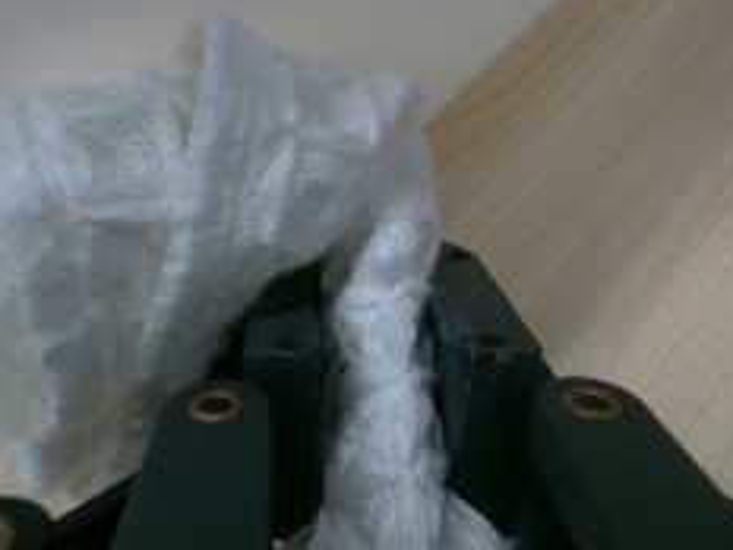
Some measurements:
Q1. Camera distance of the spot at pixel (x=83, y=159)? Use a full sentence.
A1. The spot at pixel (x=83, y=159) is at a depth of 72 millimeters.

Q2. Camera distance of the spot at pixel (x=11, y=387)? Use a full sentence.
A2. The spot at pixel (x=11, y=387) is at a depth of 79 millimeters.

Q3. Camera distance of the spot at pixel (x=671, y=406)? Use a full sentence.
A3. The spot at pixel (x=671, y=406) is at a depth of 128 millimeters.

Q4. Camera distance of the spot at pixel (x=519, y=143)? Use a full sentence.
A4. The spot at pixel (x=519, y=143) is at a depth of 157 millimeters.

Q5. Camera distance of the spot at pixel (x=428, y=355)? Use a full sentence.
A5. The spot at pixel (x=428, y=355) is at a depth of 88 millimeters.

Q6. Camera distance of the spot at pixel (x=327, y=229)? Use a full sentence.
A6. The spot at pixel (x=327, y=229) is at a depth of 88 millimeters.

